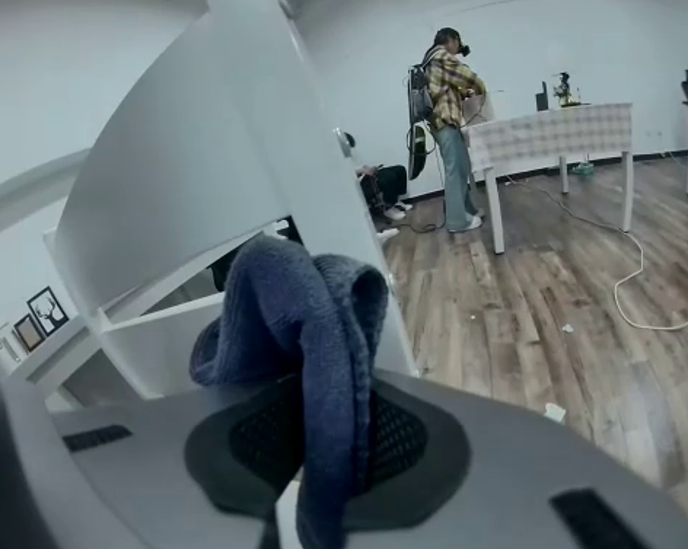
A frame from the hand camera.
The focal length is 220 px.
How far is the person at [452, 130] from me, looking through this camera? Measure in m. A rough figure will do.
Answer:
About 1.2 meters.
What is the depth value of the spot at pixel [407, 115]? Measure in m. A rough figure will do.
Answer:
About 2.1 meters.
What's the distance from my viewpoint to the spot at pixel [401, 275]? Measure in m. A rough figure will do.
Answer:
About 1.4 meters.
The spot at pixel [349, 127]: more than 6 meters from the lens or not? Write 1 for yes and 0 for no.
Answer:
0
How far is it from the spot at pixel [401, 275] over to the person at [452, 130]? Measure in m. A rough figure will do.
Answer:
About 1.0 meters.
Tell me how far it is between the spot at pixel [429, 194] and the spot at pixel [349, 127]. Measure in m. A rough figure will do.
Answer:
About 1.3 meters.
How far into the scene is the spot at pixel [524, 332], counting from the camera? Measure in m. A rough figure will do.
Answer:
About 0.7 meters.
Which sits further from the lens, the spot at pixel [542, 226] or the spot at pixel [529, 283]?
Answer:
The spot at pixel [542, 226].
